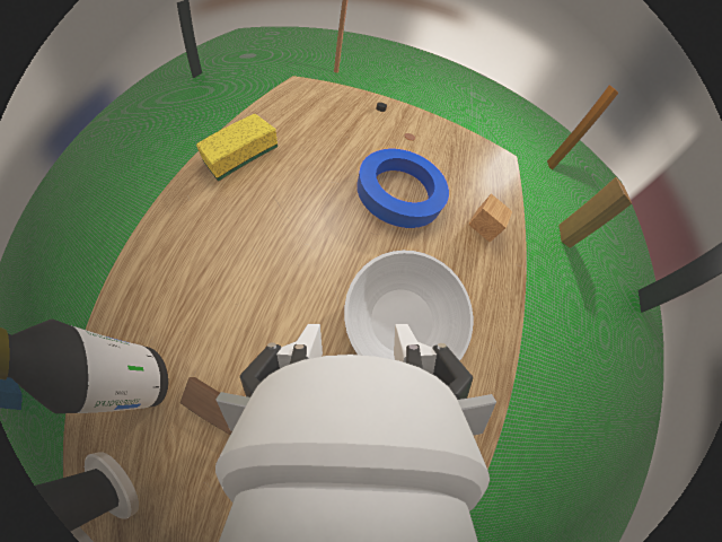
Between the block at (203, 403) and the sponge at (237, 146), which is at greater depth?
the sponge

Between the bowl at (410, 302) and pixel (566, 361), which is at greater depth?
pixel (566, 361)

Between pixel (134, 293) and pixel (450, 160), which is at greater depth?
pixel (450, 160)

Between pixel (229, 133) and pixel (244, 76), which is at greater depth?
pixel (244, 76)

